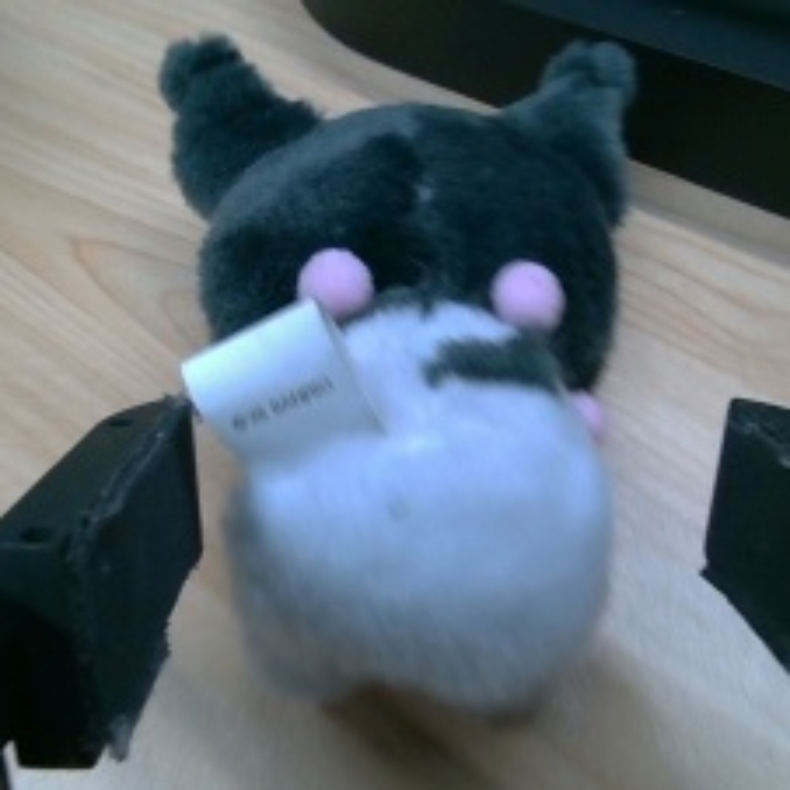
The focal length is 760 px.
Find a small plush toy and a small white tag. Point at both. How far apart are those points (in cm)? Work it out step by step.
Small plush toy: pixel (414, 214), depth ~ 11.2 cm
Small white tag: pixel (270, 382), depth ~ 8.2 cm
Gap across the image ~ 3.1 cm
Depth gap = 11.2 - 8.2 = 3.0 cm
Total distance = sqrt(gap across the image**2 + depth gap**2) = sqrt(3.1**2 + 3.0**2) = 4.3 cm
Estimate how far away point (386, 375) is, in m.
0.092
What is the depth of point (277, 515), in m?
0.085
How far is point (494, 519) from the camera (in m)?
0.085
